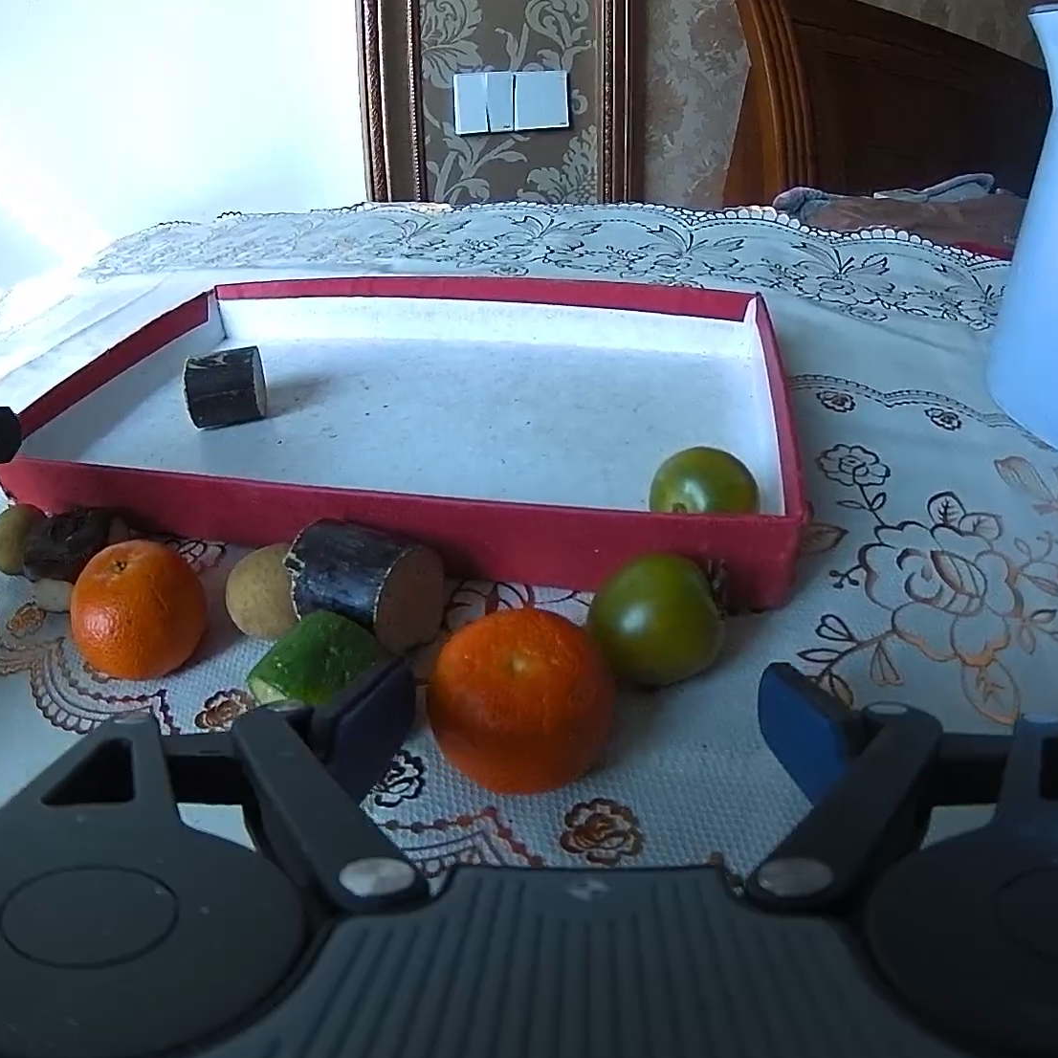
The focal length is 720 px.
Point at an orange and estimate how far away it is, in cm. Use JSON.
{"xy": [519, 689], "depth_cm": 14.8}
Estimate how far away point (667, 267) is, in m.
0.485
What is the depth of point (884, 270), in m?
0.512
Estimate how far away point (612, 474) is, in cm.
26.1
